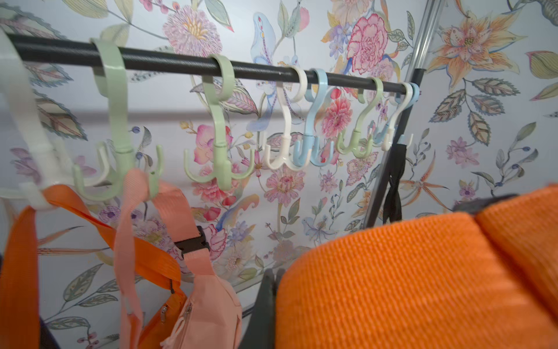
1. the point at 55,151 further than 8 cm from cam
Yes
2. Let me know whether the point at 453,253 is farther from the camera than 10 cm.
No
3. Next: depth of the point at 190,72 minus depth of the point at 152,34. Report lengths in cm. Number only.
-14.2
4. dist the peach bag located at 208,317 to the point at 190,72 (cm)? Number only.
35.3
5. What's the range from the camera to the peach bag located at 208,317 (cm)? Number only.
33.1
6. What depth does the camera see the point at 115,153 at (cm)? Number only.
18.2
